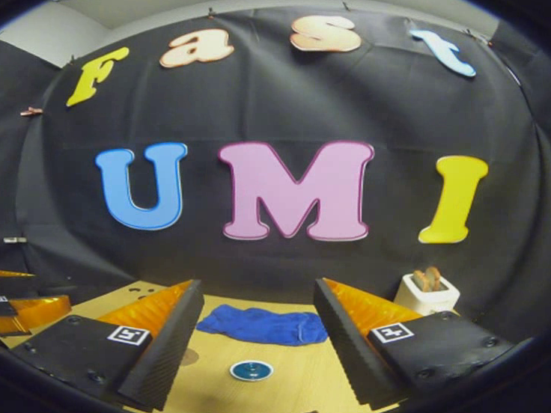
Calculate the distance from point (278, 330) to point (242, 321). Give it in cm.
11.5 centimeters.

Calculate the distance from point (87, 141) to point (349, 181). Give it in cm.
81.8 centimeters.

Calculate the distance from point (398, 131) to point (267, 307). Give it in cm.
68.5 centimeters.

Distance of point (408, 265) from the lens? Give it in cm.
55.7 centimeters.

